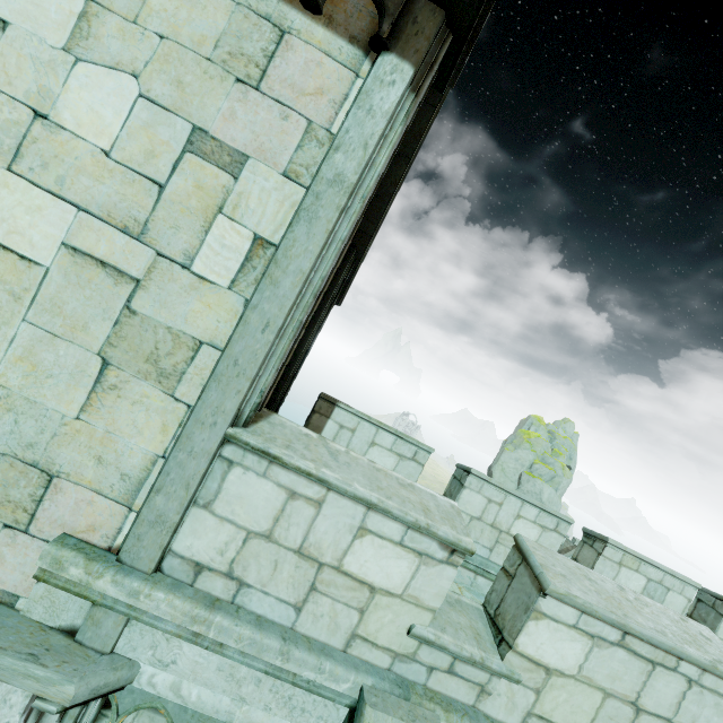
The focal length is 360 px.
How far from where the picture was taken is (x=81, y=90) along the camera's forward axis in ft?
8.31

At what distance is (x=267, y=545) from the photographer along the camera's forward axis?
281 cm

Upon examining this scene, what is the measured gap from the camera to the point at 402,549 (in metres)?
2.91

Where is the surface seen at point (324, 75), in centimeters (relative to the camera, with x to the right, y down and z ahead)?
(-27, -212, 267)

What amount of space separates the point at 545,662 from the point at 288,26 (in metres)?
5.41

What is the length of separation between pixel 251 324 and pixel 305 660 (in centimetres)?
254

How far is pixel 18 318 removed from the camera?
2572mm

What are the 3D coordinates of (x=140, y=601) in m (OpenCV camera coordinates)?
(-1.57, 1.71, 2.57)

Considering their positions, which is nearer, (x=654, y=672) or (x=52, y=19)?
(x=52, y=19)

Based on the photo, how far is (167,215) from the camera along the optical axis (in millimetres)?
2625

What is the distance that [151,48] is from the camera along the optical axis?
2.56 meters

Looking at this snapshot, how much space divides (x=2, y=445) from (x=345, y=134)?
335cm

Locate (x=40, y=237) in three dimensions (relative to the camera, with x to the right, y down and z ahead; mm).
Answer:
(-2273, -875, 2557)

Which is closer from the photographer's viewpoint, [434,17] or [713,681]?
[434,17]

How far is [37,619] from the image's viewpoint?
2.67 m

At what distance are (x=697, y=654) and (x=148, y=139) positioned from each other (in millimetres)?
6096

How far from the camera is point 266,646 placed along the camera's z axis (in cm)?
267

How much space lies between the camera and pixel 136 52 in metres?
2.55

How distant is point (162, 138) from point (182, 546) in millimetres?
3013

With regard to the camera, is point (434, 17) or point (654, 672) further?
point (654, 672)

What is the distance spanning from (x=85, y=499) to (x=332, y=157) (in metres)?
3.11
